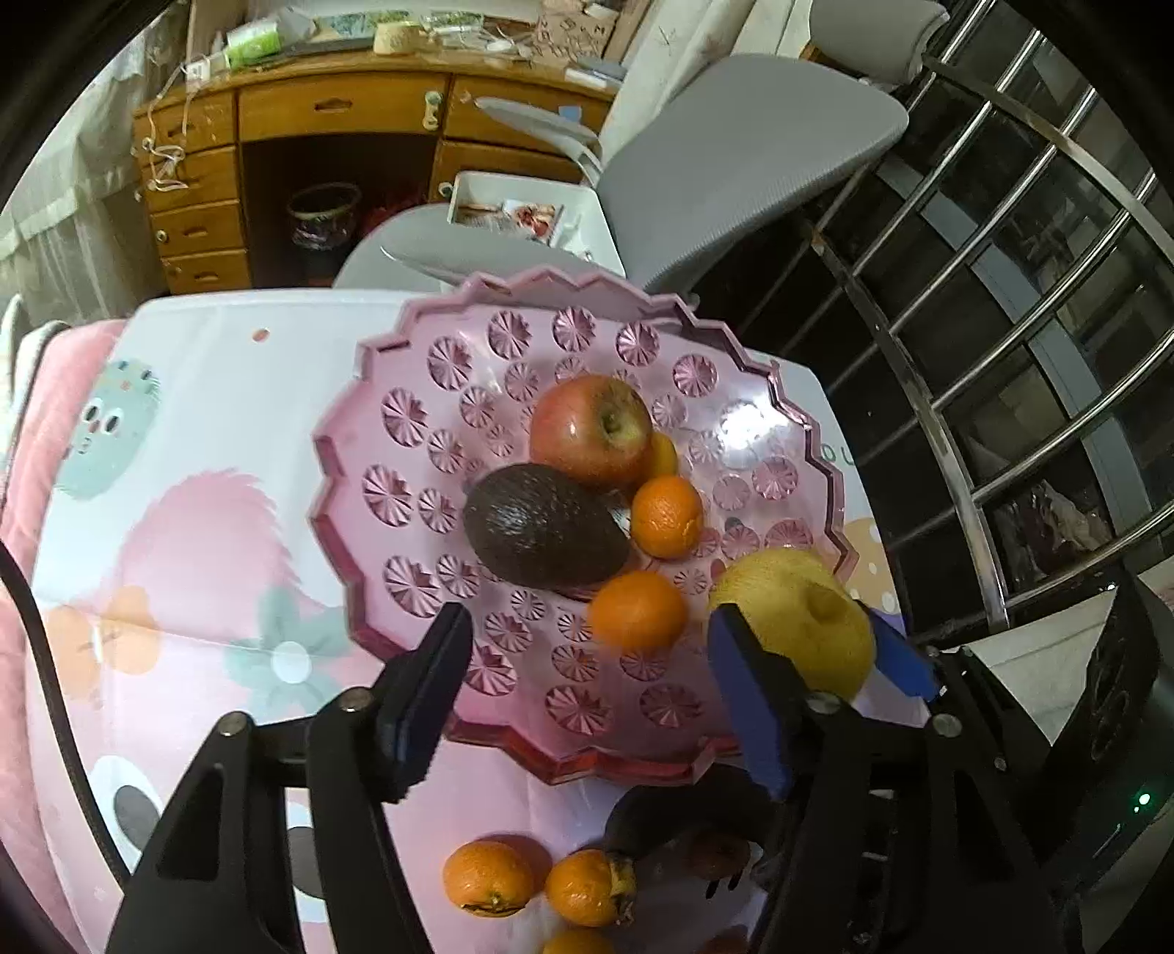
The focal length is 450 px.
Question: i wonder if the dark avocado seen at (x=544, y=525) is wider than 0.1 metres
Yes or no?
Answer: no

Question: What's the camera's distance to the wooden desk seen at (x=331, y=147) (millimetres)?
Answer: The camera sees the wooden desk seen at (x=331, y=147) at a depth of 878 millimetres.

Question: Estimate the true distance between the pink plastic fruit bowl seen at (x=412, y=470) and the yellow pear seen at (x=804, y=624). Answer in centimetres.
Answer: The pink plastic fruit bowl seen at (x=412, y=470) and the yellow pear seen at (x=804, y=624) are 17.8 centimetres apart.

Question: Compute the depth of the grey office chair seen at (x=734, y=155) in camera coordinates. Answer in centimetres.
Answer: The grey office chair seen at (x=734, y=155) is at a depth of 38.4 centimetres.

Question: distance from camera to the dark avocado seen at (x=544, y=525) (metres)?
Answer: The distance from the camera to the dark avocado seen at (x=544, y=525) is 0.190 metres.

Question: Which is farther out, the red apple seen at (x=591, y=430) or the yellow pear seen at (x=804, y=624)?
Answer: Depth comparison of the red apple seen at (x=591, y=430) and the yellow pear seen at (x=804, y=624): the farther is the red apple.

